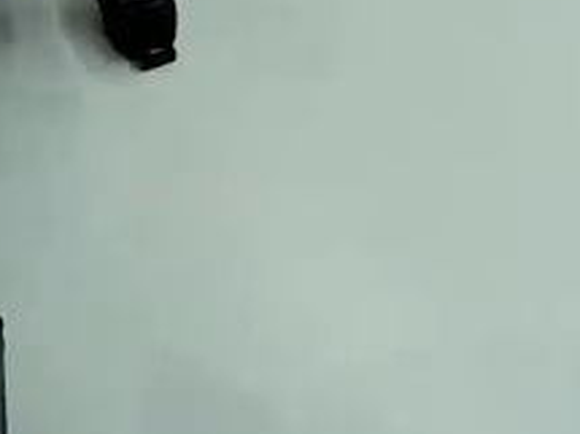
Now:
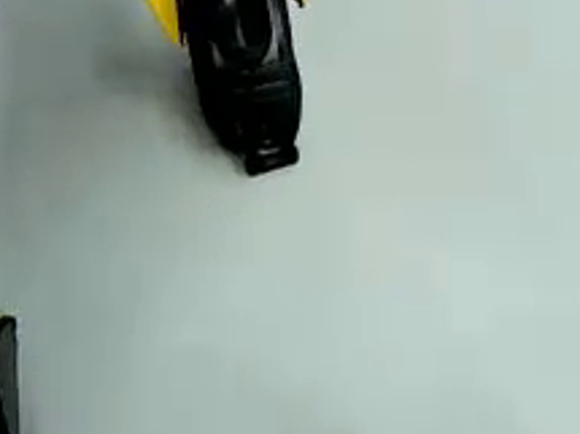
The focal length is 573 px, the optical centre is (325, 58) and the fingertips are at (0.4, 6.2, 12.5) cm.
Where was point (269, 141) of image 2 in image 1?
[156, 43]
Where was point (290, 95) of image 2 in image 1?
[168, 9]
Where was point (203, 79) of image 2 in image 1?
[105, 4]
